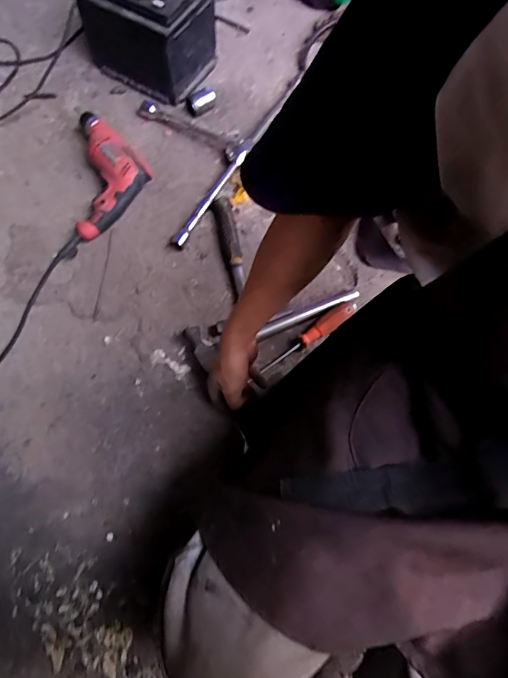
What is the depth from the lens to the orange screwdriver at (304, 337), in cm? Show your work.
Edge pixels: (266, 373), (353, 292)
True size parallel to the image plane: about 21.1 cm
Size in pixels = sqrt((353 - 266)^2 + (373 - 292)^2) = 119 px
Focal length: about 440 px
Depth = focal length * true size / size in pixels = 440 * 21.1 / 119 = 78.0 cm
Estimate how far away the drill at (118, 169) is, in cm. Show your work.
Edge pixels: (92, 112), (87, 241)
True size parallel to the image plane: about 25.6 cm
Size in pixels = sqrt((92 - 87)^2 + (241 - 112)^2) = 129 px
Depth = focal length * true size / size in pixels = 440 * 25.6 / 129 = 87.3 cm
